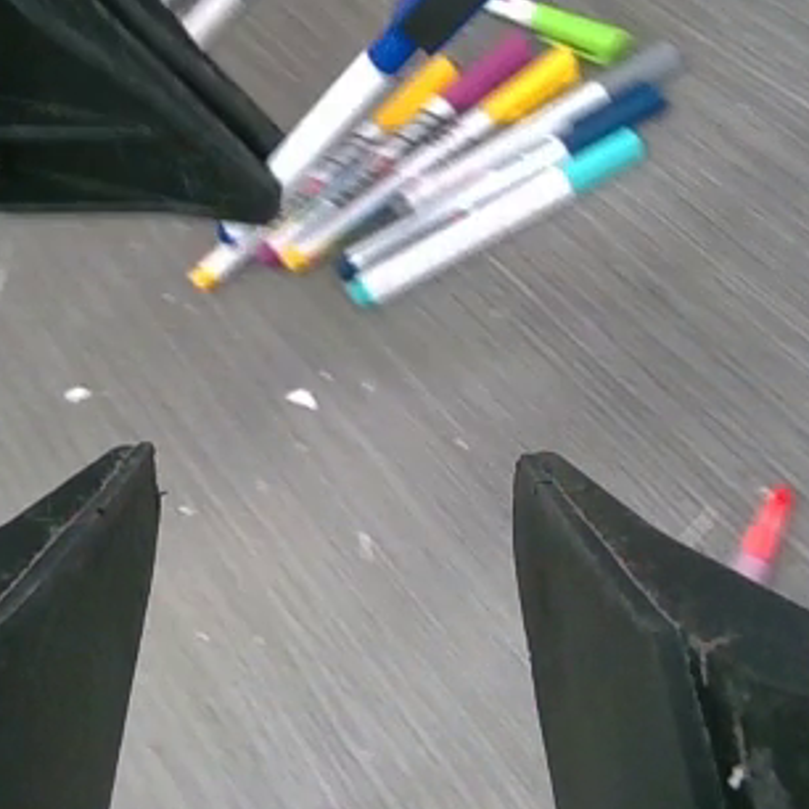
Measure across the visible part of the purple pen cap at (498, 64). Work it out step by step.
Physical span ≈ 4.2 cm
Edge pixels: (449, 105), (530, 38)
Span in pixels = √((530 − 449)² + (105 − 38)²) = 105 px
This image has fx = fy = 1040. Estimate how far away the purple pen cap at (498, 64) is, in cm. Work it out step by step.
Depth = focal length × physical span / span in pixels = 1040 × 4.2 / 105 = 41.6 cm
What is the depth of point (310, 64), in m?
0.47
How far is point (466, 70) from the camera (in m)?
0.42
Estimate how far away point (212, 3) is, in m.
0.49
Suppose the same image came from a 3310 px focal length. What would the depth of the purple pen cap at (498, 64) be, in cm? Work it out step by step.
Depth = focal length × physical span / span in pixels = 3310 × 4.2 / 105 = 132.4 cm
